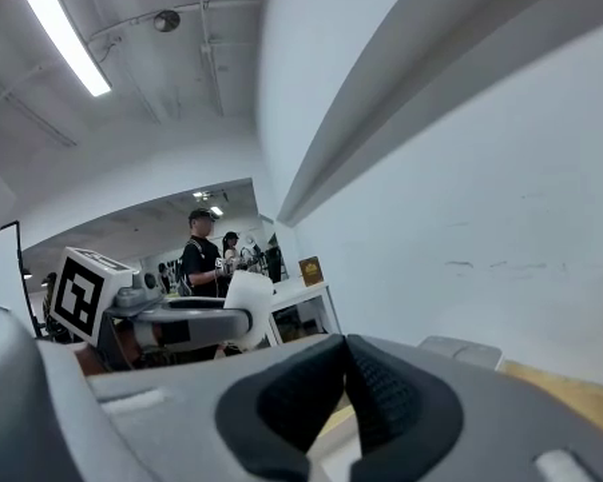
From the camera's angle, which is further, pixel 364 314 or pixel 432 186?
pixel 364 314

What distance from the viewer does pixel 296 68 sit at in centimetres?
73.4

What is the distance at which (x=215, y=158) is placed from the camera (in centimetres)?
276.4

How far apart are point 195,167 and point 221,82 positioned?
119.2cm

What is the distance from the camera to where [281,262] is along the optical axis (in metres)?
2.99

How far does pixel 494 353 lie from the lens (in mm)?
261

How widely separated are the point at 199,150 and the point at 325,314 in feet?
9.19

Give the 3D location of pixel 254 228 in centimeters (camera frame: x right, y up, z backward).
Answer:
(-120.7, 30.5, -524.8)

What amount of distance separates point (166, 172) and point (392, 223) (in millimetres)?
3172

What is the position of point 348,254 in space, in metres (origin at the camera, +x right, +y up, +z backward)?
(0.259, -0.076, -1.099)

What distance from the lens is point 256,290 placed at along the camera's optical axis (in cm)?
19.3

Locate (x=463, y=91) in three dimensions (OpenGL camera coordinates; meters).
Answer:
(0.328, 0.326, -0.277)

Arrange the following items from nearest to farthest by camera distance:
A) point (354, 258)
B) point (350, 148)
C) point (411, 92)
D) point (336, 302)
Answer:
point (411, 92) → point (350, 148) → point (354, 258) → point (336, 302)

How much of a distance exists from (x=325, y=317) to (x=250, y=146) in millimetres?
2549

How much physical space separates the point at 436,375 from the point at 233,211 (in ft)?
18.13

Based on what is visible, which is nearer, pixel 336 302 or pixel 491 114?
pixel 491 114

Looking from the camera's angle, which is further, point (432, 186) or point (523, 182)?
point (432, 186)

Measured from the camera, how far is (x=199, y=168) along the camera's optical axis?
2731 millimetres

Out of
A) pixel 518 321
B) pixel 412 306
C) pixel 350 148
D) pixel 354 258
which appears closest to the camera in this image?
pixel 518 321

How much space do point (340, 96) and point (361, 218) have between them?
20.18 inches

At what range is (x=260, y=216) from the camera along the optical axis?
298.4 cm

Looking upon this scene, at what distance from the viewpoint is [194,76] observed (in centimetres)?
206.8

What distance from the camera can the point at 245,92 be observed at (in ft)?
7.92
